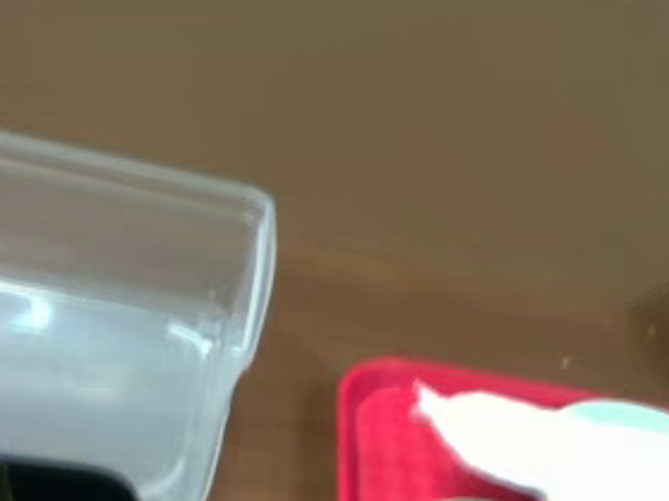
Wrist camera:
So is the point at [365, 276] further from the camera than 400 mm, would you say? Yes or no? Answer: yes
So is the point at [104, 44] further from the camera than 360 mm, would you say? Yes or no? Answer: yes
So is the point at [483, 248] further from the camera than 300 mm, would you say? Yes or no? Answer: yes
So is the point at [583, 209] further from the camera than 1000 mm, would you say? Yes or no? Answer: no
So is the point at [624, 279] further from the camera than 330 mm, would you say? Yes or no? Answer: yes
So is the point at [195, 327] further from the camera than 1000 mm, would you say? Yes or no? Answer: no
